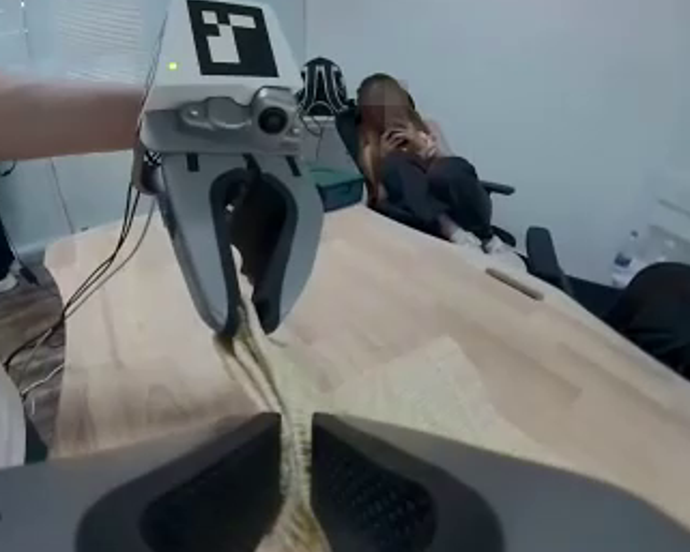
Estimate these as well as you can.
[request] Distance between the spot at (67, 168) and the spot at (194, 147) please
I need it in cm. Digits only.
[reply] 235.1
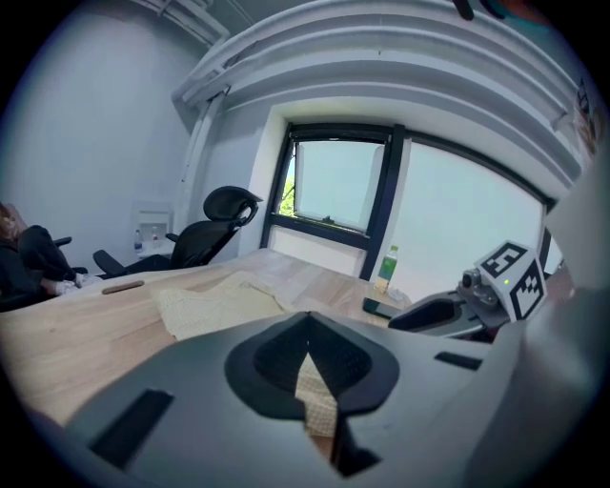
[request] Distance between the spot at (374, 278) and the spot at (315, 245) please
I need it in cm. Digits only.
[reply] 51.0
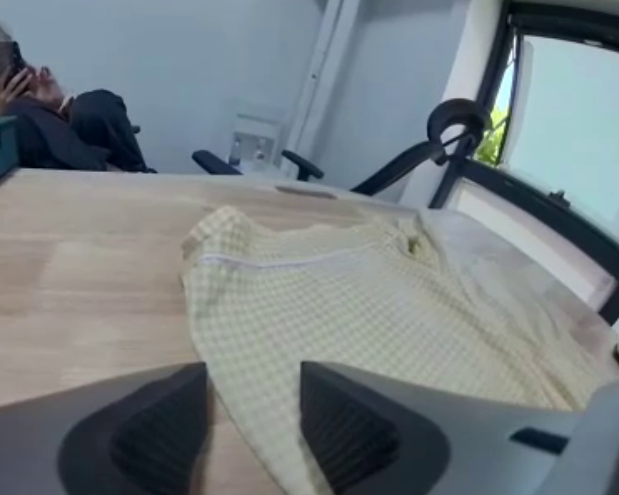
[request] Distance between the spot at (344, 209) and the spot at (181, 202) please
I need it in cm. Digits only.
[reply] 24.7
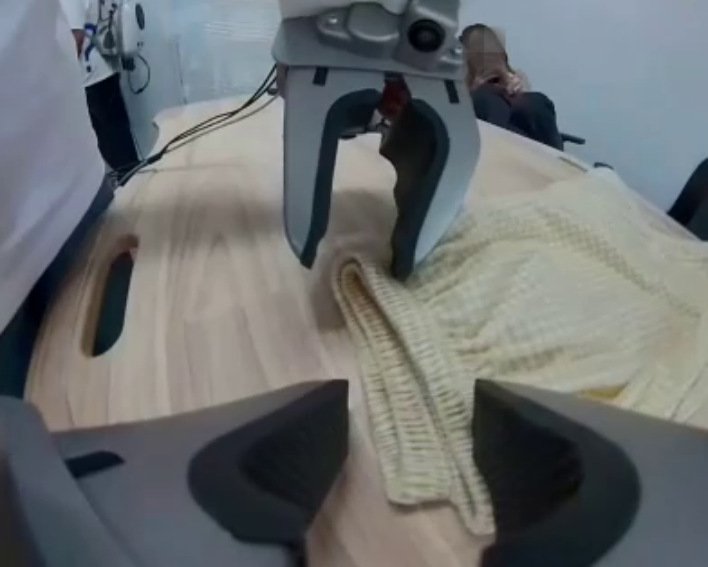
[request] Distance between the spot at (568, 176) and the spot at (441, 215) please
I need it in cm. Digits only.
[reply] 37.2
